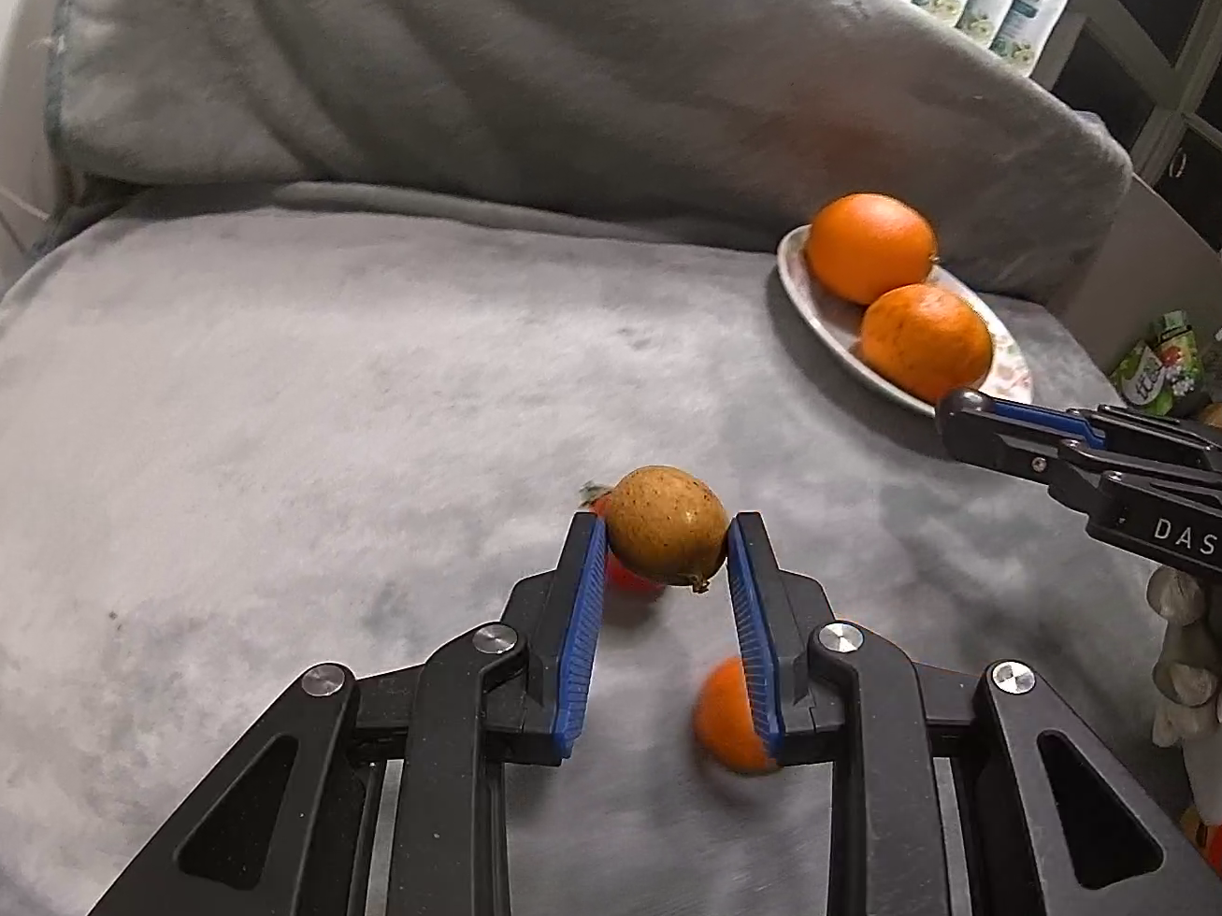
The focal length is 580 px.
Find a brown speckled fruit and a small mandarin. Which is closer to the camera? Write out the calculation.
Brown speckled fruit: pixel (668, 525), depth ~ 11.3 cm
Small mandarin: pixel (726, 715), depth ~ 13.4 cm
Depths: 11.3 < 13.4
Closer: brown speckled fruit
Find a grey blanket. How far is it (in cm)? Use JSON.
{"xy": [306, 360], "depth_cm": 19.9}
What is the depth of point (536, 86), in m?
0.253
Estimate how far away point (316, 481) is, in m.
0.167
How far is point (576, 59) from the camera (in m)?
0.249
